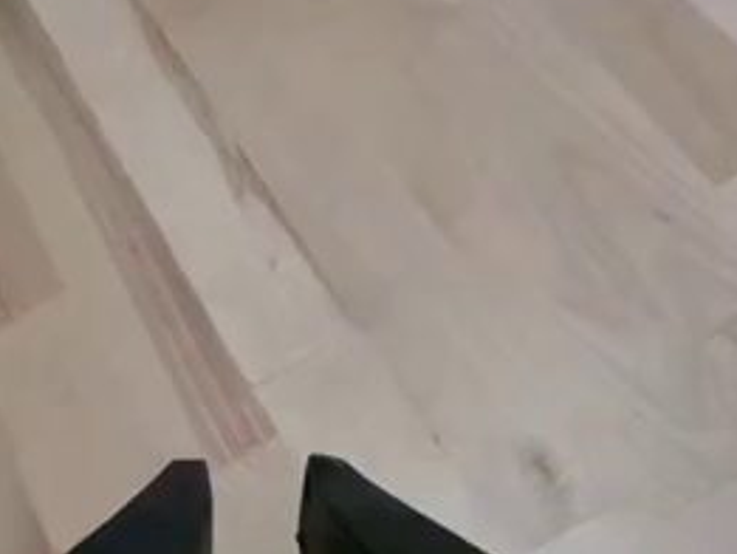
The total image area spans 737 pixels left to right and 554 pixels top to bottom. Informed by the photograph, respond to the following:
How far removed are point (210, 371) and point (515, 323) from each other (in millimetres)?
114

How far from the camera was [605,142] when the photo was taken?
384 mm

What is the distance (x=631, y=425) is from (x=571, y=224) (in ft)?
0.261

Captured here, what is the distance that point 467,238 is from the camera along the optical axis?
367mm

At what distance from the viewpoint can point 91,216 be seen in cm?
38.1

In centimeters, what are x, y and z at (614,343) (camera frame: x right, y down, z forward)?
(8.4, 2.4, 34.5)

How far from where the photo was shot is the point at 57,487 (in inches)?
12.86

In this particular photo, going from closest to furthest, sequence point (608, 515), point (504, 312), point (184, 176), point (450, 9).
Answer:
point (608, 515) < point (504, 312) < point (184, 176) < point (450, 9)

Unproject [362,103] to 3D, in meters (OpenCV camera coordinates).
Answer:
(-0.004, -0.073, 0.400)

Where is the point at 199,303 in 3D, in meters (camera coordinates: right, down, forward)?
(-0.068, 0.011, 0.359)

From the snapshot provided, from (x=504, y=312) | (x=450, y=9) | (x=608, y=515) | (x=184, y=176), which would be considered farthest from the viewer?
(x=450, y=9)

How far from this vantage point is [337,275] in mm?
363

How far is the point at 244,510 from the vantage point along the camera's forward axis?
1.053 ft

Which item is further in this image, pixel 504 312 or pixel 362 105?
pixel 362 105

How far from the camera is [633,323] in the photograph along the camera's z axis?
0.348 meters

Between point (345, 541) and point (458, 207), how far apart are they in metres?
0.297

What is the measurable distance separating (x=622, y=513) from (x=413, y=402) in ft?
0.250

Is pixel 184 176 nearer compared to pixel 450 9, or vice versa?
pixel 184 176

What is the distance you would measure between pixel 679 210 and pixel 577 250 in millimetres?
39

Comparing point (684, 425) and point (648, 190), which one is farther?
point (648, 190)

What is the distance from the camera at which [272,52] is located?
0.416 meters

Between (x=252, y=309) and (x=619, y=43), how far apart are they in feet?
0.608

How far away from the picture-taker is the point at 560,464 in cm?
32.5
